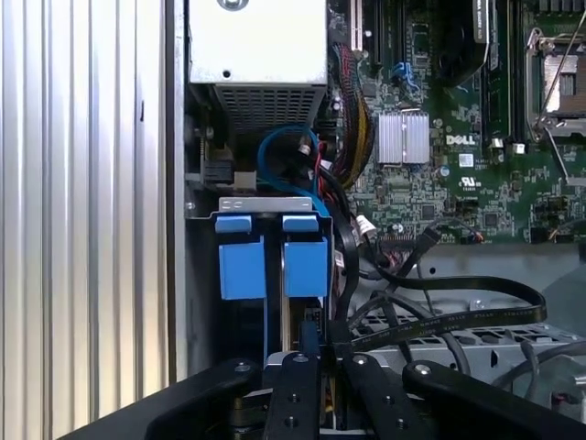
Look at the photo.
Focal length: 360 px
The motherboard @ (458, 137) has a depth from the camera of 31.5 centimetres.
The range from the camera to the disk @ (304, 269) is 17.1 centimetres.
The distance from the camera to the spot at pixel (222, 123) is 20.0 centimetres.
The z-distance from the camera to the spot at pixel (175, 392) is 9.4 centimetres.
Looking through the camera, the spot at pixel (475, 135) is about 31.6 centimetres away.
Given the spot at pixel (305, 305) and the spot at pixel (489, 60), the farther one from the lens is the spot at pixel (489, 60).
